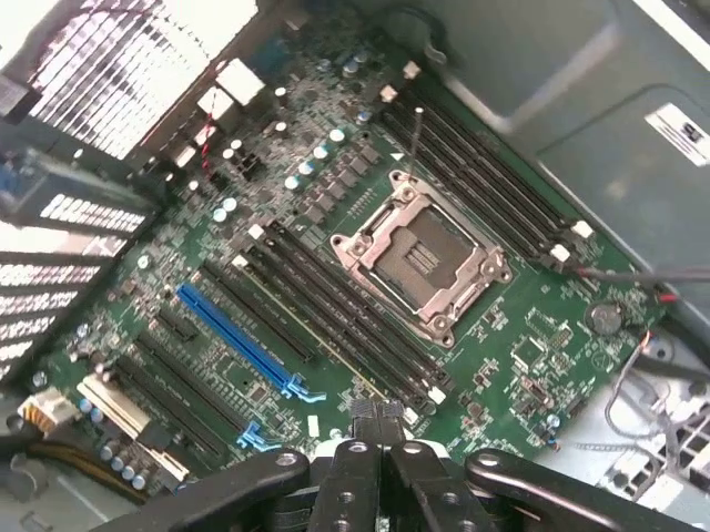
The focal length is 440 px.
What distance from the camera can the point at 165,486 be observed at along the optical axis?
0.276m

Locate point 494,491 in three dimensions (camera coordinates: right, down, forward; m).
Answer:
(0.030, 0.047, 0.093)

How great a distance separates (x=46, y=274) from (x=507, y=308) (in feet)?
0.866

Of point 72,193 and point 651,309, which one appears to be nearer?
point 72,193

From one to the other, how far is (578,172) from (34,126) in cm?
26.9

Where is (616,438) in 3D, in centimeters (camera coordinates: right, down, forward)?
(17.8, 11.3, 29.4)

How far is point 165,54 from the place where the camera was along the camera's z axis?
0.675ft

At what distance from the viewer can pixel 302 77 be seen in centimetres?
27.8

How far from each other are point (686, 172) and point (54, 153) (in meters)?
0.278

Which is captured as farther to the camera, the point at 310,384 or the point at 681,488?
the point at 310,384

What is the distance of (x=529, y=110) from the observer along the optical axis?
24.1 cm

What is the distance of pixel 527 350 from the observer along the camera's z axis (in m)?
0.281

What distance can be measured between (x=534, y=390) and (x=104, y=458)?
0.890ft

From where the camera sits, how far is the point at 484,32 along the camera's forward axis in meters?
0.220

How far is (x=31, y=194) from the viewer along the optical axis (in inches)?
6.70

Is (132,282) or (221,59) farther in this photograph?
(132,282)

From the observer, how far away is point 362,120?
10.70 inches

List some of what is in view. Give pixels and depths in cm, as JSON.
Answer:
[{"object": "empty CPU socket", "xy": [416, 257], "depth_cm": 27.9}, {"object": "motherboard", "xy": [333, 278], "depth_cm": 27.3}]
